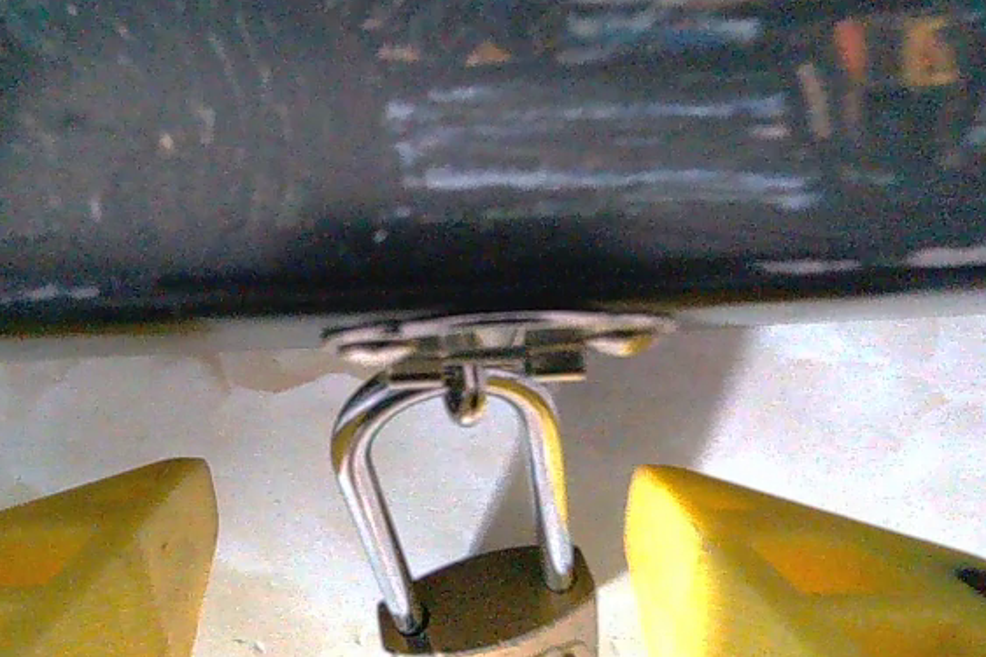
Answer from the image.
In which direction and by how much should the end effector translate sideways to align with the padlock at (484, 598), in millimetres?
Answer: 8 mm to the right
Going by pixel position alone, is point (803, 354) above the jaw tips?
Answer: yes
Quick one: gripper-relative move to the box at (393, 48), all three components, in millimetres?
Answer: 2 mm to the left; 65 mm up; 28 mm back
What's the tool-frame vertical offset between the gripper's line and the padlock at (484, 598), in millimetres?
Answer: 10 mm down
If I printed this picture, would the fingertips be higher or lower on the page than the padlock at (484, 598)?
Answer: higher
